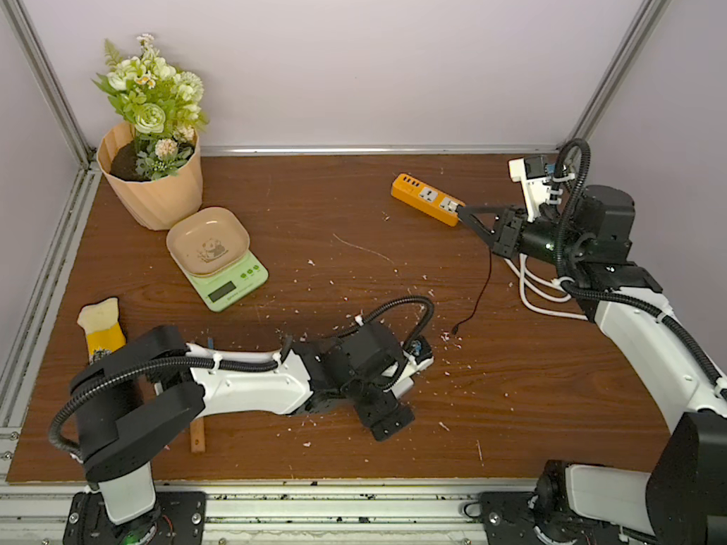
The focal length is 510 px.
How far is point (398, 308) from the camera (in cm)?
66.8
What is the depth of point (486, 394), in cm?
87.3
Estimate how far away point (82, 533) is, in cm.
71.9
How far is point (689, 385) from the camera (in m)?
0.459
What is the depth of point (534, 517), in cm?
73.1
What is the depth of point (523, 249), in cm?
71.9
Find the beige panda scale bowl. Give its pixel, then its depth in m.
(208, 240), 1.028 m
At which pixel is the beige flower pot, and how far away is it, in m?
(175, 201), 0.992 m
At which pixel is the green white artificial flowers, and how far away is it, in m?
(162, 104), 0.940 m
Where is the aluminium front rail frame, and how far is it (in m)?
(244, 519), 0.766 m
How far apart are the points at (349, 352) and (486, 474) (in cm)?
34.0
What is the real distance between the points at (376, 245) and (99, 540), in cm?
68.6
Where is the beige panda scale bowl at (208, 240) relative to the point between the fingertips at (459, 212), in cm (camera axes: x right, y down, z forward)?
-43.0, 6.2, 23.5
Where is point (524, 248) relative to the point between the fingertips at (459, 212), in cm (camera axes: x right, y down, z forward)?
6.8, 4.8, -7.4
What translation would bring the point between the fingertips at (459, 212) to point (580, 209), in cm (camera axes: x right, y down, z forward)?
11.3, -0.8, -13.5
